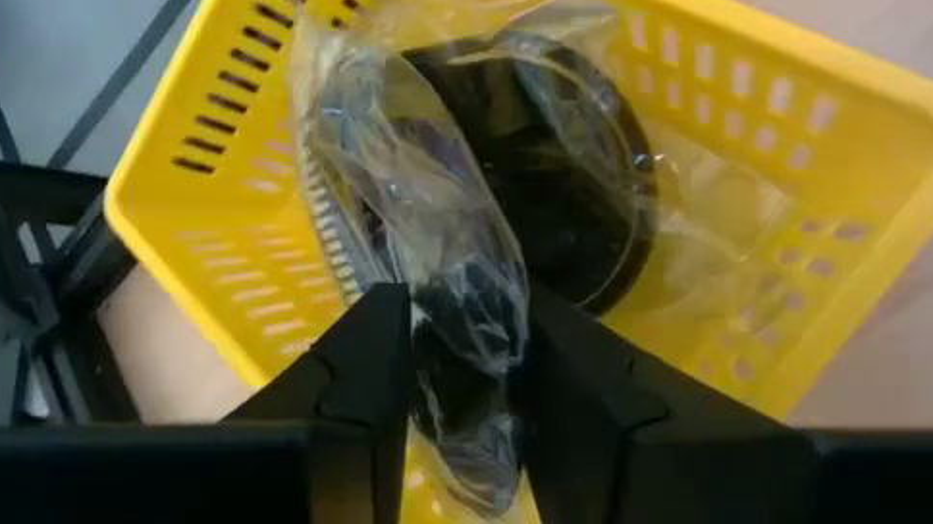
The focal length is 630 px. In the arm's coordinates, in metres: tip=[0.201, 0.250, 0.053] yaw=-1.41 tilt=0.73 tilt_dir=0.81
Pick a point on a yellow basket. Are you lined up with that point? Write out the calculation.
Yellow basket: at (849, 120)
Where the gripper would land, going straight down: (542, 300)
Gap right in the picture ~ 0.063 m
Gap up in the picture ~ 0.025 m
Picture right, in the arm's axes = (cos(yaw), sin(yaw)) = (cos(-1.41), sin(-1.41)) = (0.160, -0.987)
Picture up, in the arm's axes = (-sin(yaw), cos(yaw)) = (0.987, 0.160)
Move = gap right * picture right + gap up * picture up = 0.063 * (0.160, -0.987) + 0.025 * (0.987, 0.160) = (0.035, -0.058) m
Goal = tip + move = (0.201, 0.250) + (0.035, -0.058) = (0.236, 0.192) m
Length of the move = sqrt(0.035**2 + (-0.058)**2) = 0.068 m
Lined up (within 0.02 m)? 0.068 >= 0.02, so no
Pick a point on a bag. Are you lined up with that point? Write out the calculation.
Bag: at (480, 284)
Where the gripper would land, going straight down: (542, 300)
Gap right in the picture ~ 0.012 m (measured in the arm's xy plane; from this camera angle, the point appears left of the landing spot)
Gap up in the picture ~ 0.000 m
Picture right, in the arm's axes = (cos(yaw), sin(yaw)) = (cos(-1.41), sin(-1.41)) = (0.160, -0.987)
Picture up, in the arm's axes = (-sin(yaw), cos(yaw)) = (0.987, 0.160)
Move = gap right * picture right + gap up * picture up = 0.012 * (0.160, -0.987) + 0.000 * (0.987, 0.160) = (0.002, -0.012) m
Goal = tip + move = (0.201, 0.250) + (0.002, -0.012) = (0.203, 0.238) m
Length of the move = sqrt(0.002**2 + (-0.012)**2) = 0.012 m
Lined up (within 0.02 m)? 0.012 < 0.02, so yes
